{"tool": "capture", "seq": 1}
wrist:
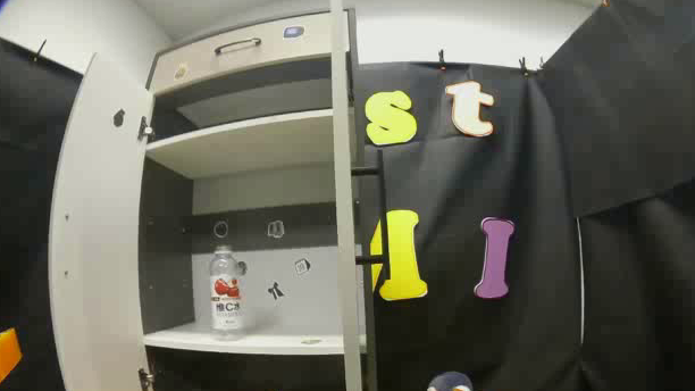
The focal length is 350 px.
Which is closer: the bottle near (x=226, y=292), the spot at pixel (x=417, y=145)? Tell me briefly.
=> The bottle near (x=226, y=292), it seems.
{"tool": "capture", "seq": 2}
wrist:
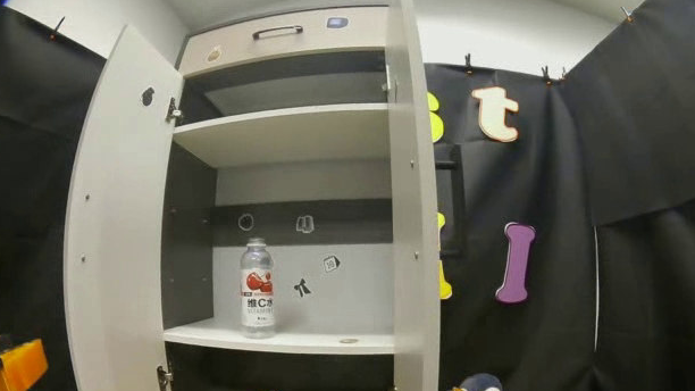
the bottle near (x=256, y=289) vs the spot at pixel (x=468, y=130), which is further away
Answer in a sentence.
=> My answer is the spot at pixel (x=468, y=130).
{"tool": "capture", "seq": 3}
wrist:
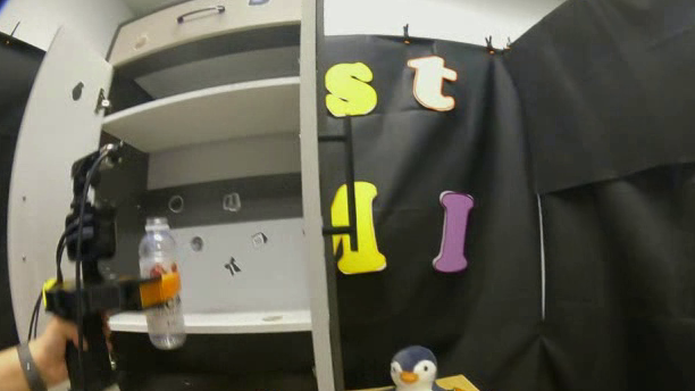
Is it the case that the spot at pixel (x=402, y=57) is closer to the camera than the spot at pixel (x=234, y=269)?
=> No.
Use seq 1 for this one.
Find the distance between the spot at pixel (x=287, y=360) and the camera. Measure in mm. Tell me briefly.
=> Depth: 744 millimeters.
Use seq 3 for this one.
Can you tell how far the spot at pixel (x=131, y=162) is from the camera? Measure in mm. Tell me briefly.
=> 683 millimeters, roughly.
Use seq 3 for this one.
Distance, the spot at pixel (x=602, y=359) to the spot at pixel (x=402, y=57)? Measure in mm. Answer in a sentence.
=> I get 1425 millimeters.
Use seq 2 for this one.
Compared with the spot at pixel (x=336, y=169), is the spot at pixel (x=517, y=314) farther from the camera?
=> Yes.
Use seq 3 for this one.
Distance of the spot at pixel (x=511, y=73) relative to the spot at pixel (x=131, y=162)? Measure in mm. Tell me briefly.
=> Roughly 1427 millimeters in a straight line.
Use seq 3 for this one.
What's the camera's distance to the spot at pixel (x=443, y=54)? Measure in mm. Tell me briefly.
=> Around 1272 millimeters.
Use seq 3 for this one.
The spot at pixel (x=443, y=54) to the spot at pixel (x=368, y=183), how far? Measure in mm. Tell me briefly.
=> About 751 millimeters, straight-line.
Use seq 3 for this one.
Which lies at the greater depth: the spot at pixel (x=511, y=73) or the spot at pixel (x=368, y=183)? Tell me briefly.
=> Looks like the spot at pixel (x=511, y=73).
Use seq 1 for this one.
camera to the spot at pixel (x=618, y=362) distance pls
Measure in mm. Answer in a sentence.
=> It's roughly 712 millimeters from the lens.
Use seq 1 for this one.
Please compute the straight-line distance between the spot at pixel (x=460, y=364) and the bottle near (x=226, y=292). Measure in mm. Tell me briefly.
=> roughly 826 millimeters
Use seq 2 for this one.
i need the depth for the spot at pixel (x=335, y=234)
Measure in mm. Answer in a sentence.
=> It's 788 millimeters away.
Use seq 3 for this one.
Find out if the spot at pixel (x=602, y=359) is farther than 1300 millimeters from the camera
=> No.
